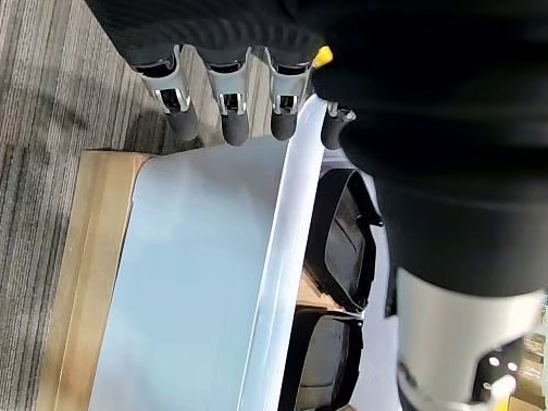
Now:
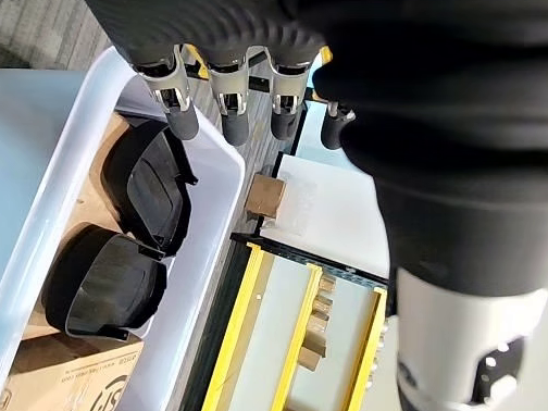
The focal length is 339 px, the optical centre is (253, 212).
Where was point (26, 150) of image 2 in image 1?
[234, 224]
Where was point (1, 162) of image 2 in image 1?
[211, 240]
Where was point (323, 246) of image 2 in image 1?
hidden
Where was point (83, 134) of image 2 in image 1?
[296, 199]
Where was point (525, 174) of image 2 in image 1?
on the gripper
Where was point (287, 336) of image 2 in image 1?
hidden
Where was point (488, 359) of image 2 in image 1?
on the gripper
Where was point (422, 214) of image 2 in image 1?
on the gripper
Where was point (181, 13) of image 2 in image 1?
on the gripper
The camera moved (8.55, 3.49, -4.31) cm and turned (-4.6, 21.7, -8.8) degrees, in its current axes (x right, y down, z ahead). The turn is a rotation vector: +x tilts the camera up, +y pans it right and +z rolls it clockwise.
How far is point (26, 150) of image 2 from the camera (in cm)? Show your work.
Match in image 1: (234, 224)
Lens distortion: small
Corrected for the turn = (234, 224) rotated by (4.6, -21.7, 8.8) degrees = (96, 182)
Disparity in x = 96 - 26 = 70 px
Pixels from centre = 96 - 253 = -157 px
Depth = (focal length × move right - pixels from centre × move ahead) / disparity = (339 × 8.55 - (-157) × (-4.31)) / 70 = (2898.45 - 676.67) / 70 = 2221.78 / 70 = 31.7 cm
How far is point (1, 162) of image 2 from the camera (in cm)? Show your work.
Match in image 1: (211, 240)
Lens distortion: small
Corrected for the turn = (211, 240) rotated by (4.6, -21.7, 8.8) degrees = (65, 196)
Disparity in x = 65 - 1 = 64 px
Pixels from centre = 65 - 253 = -188 px
Depth = (focal length × move right - pixels from centre × move ahead) / disparity = (339 × 8.55 - (-188) × (-4.31)) / 64 = (2898.45 - 810.28) / 64 = 2088.17 / 64 = 32.6 cm
